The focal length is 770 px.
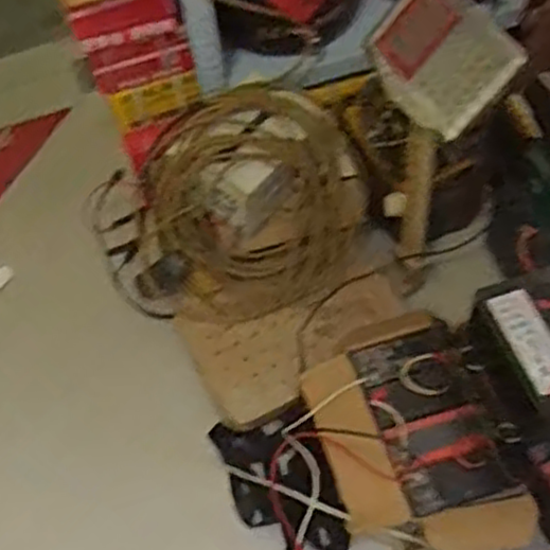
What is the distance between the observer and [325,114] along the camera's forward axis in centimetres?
146.0

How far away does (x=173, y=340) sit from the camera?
1585mm

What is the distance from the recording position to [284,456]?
4.616ft

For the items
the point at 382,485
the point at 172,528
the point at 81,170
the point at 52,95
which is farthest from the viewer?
the point at 52,95

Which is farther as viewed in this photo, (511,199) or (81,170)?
(81,170)

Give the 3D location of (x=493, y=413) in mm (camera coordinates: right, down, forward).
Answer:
(357, 227, 1271)

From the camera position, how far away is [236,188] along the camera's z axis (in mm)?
1394

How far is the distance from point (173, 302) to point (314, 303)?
28.8cm

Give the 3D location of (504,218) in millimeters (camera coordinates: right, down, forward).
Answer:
(446, -109, 1518)

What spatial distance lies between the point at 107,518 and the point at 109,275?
0.53 m

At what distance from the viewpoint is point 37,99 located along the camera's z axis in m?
2.04

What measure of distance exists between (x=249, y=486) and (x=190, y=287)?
0.40 m

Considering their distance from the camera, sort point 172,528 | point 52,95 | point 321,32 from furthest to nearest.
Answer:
point 52,95
point 321,32
point 172,528

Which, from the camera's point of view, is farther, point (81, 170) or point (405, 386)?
point (81, 170)

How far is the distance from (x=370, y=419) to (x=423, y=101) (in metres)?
0.50

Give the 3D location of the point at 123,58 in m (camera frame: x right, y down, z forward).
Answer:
(-0.287, -0.409, 1.471)

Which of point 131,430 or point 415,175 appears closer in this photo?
point 415,175

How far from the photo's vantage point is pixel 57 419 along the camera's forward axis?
1.58 metres

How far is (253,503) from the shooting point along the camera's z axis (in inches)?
55.32

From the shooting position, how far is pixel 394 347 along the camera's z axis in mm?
1357

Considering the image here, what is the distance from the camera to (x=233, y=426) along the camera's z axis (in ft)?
4.80

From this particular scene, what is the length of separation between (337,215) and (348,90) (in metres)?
0.27

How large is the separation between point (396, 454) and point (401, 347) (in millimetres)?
201
